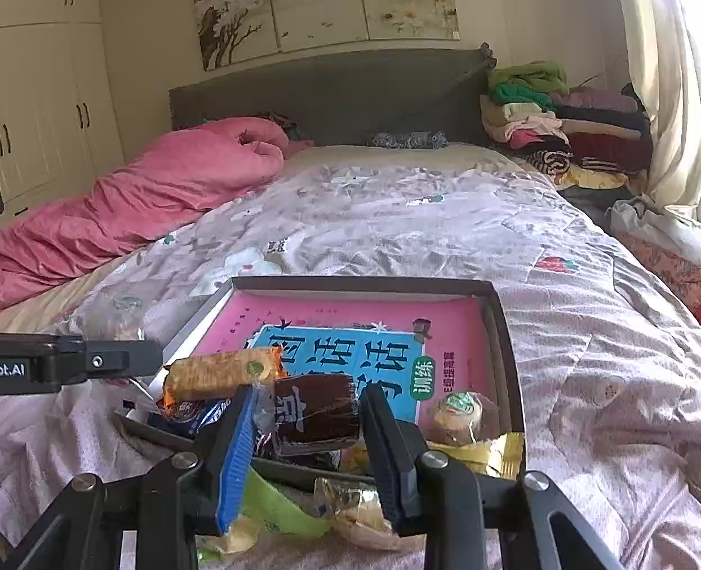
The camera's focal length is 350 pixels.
Question: Could you tell me how far apart the point at (544, 408) and the point at (458, 369) really are in centimeters? Leave out the unit.
Answer: 8.3

Question: The point at (310, 240) and the point at (521, 440): distance in centimeters? Leave out the unit.
Answer: 46.7

Question: So how much further back is the point at (310, 240) than the point at (458, 369), then in centimeters? Leave out the unit.
Answer: 29.3

